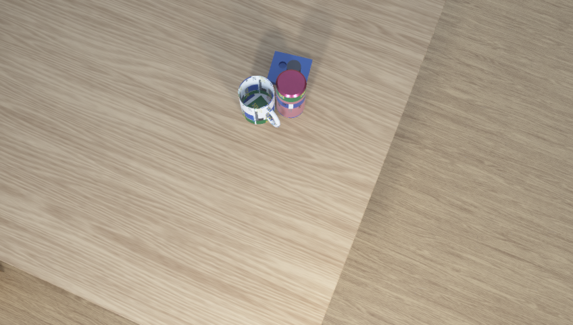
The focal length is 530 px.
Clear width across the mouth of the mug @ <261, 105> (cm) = 7.6
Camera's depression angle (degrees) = 73
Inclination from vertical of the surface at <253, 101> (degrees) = 90
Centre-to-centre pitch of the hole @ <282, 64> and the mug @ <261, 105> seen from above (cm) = 12.1
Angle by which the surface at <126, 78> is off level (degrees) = 0
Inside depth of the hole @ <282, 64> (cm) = 0.8
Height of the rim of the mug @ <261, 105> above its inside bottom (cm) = 8.9
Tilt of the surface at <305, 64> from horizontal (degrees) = 0
